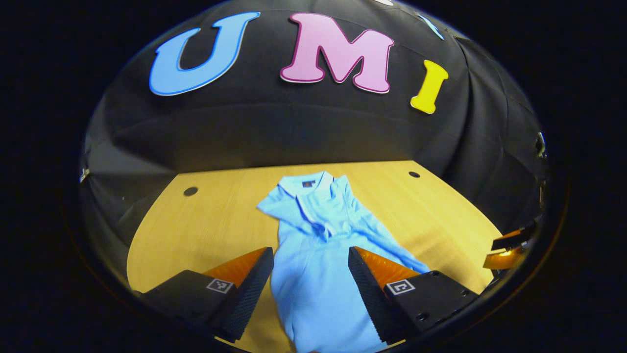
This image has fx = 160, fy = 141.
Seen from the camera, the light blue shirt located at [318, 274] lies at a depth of 204 mm.
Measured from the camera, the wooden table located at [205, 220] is 285 mm away.
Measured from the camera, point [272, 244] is 256 mm away.
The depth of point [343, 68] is 314 mm.
